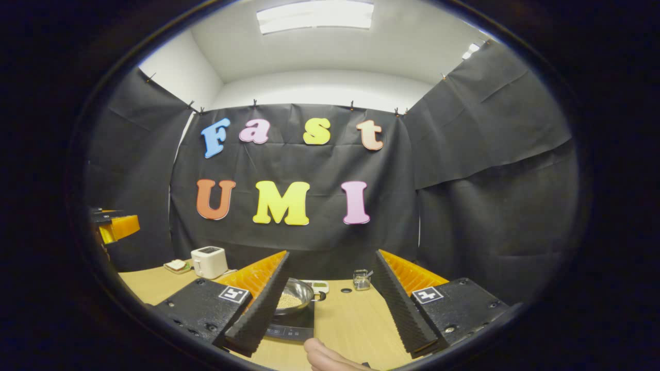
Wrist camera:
Which one is more in the foreground, the pot at (293, 298) or the white toaster at (209, 262)? The pot.
How do point (299, 130) and point (234, 196) compare, which is closer to the camera? Point (234, 196).
how far point (299, 130) from the white toaster at (209, 262) 1.14m.
need distance point (211, 250) to the pot at (293, 298) 0.57m.
Going by depth from the camera, is point (252, 86) the nearer one relative to point (211, 250)? (yes/no) No.
How far are point (244, 283) and point (252, 86) from each other? 2.40m.
